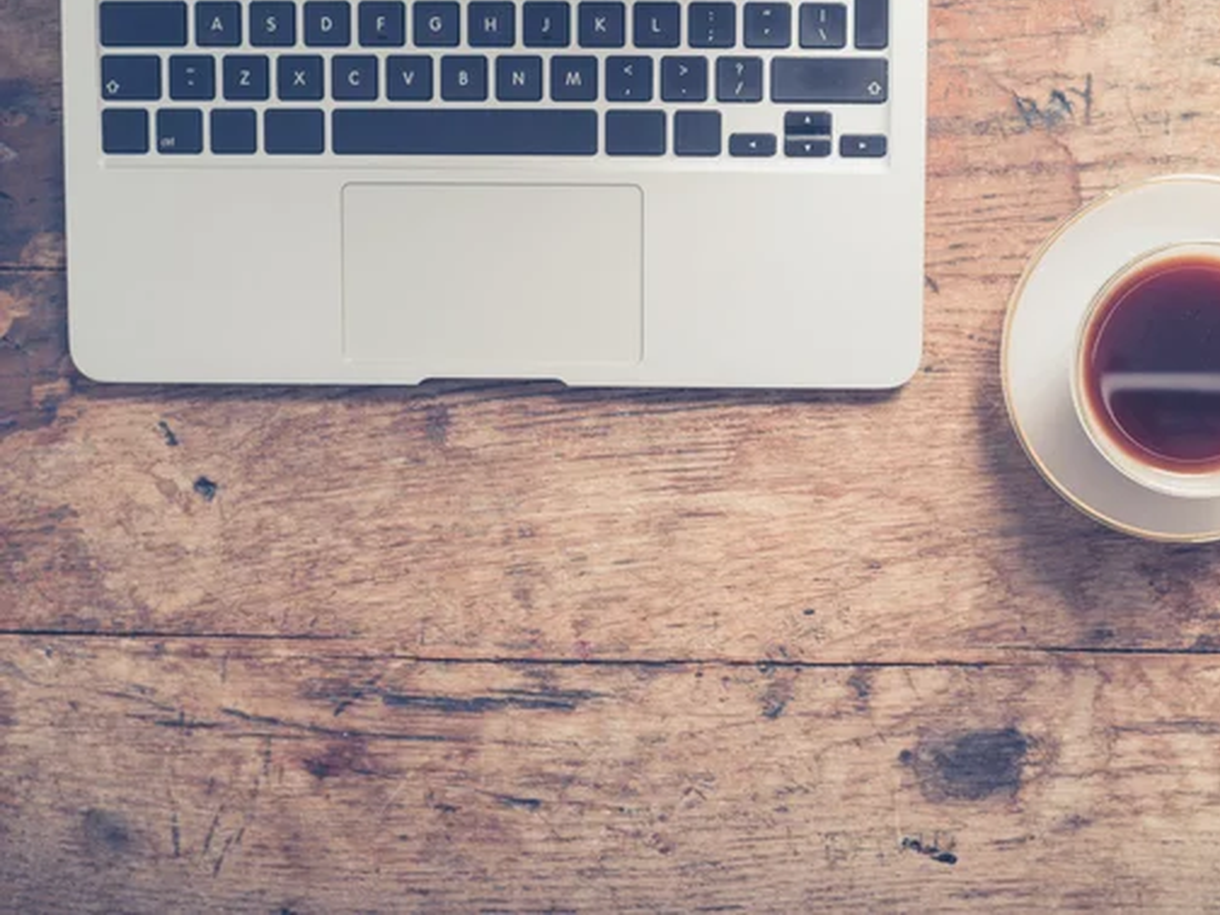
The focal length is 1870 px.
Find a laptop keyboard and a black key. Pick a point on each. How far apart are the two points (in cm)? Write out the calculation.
Laptop keyboard: pixel (497, 10), depth ≈ 65.5 cm
Black key: pixel (465, 131), depth ≈ 65.6 cm
Difference across the image ≈ 4.4 cm
Depth difference = 65.6 − 65.5 = 0.1 cm
Distance = √(difference across the image² + depth difference²) = √(4.4² + 0.1²) = 4.4 cm
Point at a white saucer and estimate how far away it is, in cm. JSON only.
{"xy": [1071, 303], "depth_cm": 65.6}
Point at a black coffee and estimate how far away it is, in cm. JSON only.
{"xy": [1192, 364], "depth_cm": 65.5}
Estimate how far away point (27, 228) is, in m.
0.68
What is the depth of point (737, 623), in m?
0.68
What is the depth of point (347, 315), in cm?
66.3
